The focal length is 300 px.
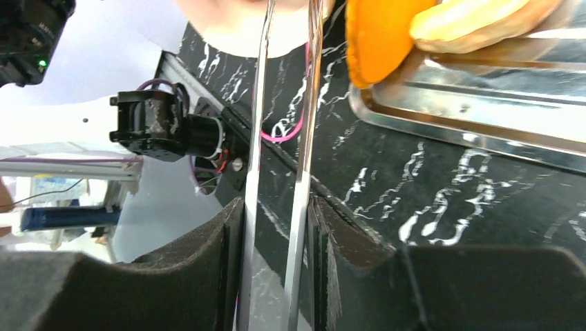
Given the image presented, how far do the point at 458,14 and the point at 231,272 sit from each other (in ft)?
0.715

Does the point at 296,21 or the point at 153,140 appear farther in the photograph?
the point at 153,140

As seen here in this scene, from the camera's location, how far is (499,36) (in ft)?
0.648

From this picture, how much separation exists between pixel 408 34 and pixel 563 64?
0.348 feet

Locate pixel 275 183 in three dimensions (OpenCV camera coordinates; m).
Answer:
(-0.023, 0.019, 0.386)

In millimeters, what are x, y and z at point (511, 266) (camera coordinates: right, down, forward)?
(24, 11, 33)

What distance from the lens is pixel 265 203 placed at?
396 mm

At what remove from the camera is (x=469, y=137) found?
8.93 inches

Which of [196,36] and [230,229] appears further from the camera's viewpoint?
[196,36]

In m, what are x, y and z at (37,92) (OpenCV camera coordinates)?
(-0.486, -0.146, 0.562)

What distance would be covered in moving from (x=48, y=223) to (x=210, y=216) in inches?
19.36

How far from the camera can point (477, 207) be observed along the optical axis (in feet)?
0.740

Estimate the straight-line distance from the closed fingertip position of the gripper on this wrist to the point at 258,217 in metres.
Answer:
0.256

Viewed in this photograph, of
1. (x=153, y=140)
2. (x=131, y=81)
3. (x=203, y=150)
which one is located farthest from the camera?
(x=131, y=81)

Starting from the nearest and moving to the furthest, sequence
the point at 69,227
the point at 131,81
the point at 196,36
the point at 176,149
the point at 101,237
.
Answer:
the point at 176,149 → the point at 196,36 → the point at 131,81 → the point at 69,227 → the point at 101,237

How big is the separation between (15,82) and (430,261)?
0.300m

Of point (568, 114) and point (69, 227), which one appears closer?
point (568, 114)

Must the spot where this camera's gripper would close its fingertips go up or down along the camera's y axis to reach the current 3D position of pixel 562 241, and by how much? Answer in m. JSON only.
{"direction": "down", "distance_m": 0.030}

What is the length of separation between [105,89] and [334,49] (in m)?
0.537

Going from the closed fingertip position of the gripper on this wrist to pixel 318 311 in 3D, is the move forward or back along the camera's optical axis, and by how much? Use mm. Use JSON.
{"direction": "back", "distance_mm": 59}

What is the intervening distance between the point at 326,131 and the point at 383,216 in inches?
4.41

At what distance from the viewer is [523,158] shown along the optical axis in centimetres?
20.4

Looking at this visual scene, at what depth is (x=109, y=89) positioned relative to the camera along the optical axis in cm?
63.6

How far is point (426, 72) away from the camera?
0.847ft

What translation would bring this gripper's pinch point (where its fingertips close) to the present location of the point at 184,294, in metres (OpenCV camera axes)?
(-0.012, 0.007, -0.093)

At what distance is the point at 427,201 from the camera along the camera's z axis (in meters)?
0.251

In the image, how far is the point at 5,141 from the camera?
34.6 centimetres
